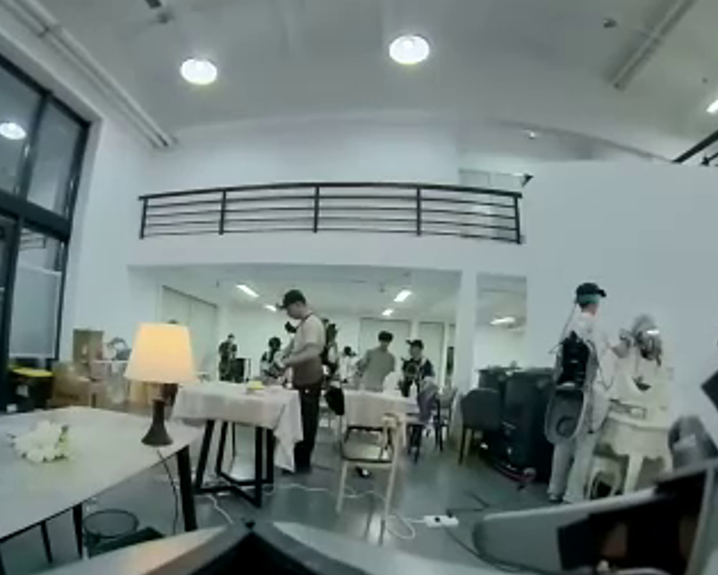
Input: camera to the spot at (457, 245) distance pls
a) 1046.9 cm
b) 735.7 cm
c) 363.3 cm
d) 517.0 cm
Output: d
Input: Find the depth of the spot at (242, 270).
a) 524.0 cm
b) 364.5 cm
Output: a
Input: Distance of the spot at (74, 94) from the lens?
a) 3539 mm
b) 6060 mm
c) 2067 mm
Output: a
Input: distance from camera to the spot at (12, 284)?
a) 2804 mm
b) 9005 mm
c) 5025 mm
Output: a
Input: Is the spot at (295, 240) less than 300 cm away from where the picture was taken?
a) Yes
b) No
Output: b
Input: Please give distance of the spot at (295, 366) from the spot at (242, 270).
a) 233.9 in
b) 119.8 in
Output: b
